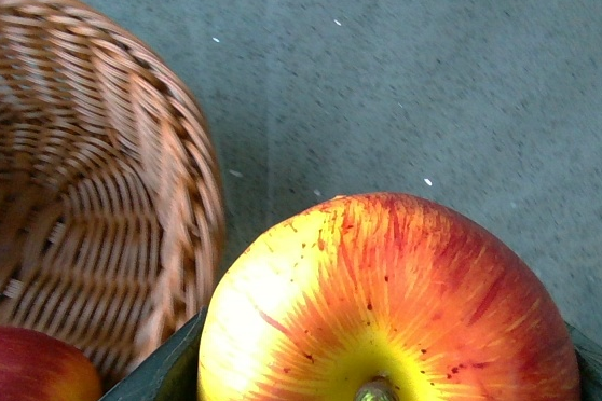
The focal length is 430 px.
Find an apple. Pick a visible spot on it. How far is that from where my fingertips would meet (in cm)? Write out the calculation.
Where the fingertips would meet: at (369, 320), depth ≈ 10.2 cm
Apple: at (383, 345), depth ≈ 6.8 cm
Forward = object depth − fingertip depth = 6.8 − 10.2 = -3.4 cm
Right of the fingertips ≈ -0.1 cm
Down from the fingertips ≈ -0.3 cm
Straight-line distance = √(forward² + right² + down²) = √((-3.4)² + (-0.1)² + (-0.3)²) = 3.4 cm
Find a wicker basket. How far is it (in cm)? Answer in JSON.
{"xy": [106, 210], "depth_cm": 21.8}
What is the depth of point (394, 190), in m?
0.263
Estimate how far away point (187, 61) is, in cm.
26.9
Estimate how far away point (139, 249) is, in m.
0.216
